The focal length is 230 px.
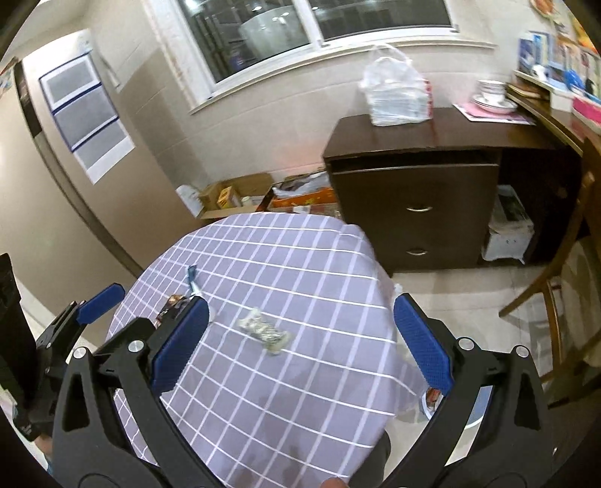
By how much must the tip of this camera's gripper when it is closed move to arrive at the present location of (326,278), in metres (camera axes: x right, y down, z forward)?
(0.031, 0.024, 0.165)

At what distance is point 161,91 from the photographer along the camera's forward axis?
1.053 meters

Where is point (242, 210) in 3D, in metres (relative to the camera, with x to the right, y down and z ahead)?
(-0.334, -0.122, 1.285)

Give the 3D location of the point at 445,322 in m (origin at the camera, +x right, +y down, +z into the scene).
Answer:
(0.587, 0.371, 0.761)

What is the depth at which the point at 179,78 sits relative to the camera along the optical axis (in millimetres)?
960

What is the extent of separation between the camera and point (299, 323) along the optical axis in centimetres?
25.9

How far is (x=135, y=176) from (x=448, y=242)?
1384 millimetres

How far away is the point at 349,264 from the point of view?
29.7 cm

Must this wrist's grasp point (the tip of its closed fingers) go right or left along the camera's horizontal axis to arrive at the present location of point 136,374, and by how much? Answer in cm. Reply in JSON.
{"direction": "left", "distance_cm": 5.4}

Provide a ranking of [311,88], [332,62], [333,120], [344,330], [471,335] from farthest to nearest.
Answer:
[333,120], [311,88], [332,62], [471,335], [344,330]

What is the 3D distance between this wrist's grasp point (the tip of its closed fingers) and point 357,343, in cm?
13.3

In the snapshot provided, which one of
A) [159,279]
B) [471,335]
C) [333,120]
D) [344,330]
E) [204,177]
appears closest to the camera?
[344,330]

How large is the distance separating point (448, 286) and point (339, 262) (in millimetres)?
844

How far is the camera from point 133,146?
2.741 feet

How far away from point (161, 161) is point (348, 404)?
1888 millimetres

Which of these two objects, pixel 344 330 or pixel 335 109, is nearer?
pixel 344 330

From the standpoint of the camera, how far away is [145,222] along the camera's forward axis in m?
0.922

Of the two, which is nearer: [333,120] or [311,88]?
[311,88]

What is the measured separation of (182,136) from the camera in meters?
1.286

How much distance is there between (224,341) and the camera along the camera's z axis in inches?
10.63

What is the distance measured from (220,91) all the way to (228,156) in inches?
16.37

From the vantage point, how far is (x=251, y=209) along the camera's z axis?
1.266 metres

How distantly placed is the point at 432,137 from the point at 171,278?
2.588ft

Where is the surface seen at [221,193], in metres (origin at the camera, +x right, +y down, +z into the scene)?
(-0.506, -0.243, 1.393)

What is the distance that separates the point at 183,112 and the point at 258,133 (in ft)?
1.743

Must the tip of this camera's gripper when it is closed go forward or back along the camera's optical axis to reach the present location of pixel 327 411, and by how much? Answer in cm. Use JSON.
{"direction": "forward", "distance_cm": 4.4}

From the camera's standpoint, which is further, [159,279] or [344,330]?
[159,279]
